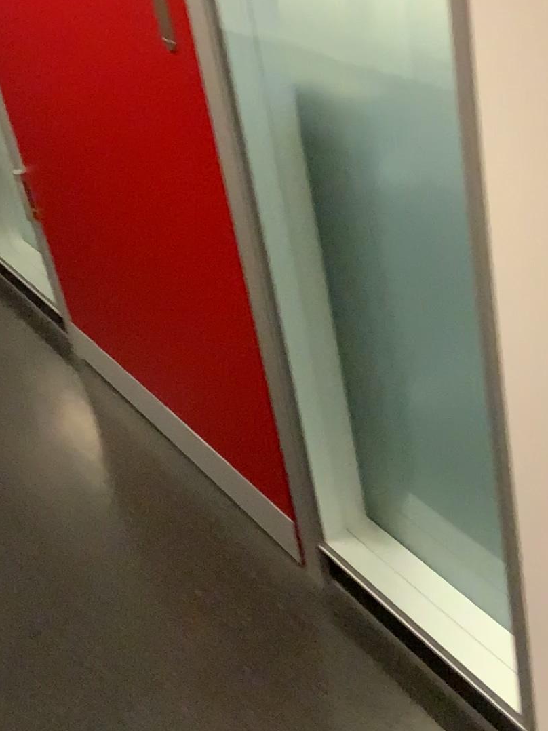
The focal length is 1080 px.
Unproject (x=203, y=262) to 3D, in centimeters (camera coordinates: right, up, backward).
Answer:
(-11, 16, -166)

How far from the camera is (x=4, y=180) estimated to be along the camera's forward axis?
2619mm

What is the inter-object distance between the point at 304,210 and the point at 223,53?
26 cm

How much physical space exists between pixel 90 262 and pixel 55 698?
844 mm

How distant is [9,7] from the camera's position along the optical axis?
1908 mm

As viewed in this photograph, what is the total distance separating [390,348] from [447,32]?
61 centimetres

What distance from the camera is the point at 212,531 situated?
6.52 ft

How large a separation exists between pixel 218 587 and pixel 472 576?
48cm

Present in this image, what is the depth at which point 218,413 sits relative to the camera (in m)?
1.90

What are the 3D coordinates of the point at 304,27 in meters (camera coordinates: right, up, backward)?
(0.04, 0.42, -1.32)

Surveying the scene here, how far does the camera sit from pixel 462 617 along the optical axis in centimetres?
156

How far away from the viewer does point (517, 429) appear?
114 centimetres

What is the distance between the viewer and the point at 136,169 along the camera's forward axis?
1.73 meters

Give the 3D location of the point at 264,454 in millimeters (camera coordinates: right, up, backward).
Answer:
(-17, -148, -1829)

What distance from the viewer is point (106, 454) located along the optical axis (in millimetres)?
2243

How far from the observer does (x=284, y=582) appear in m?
1.85
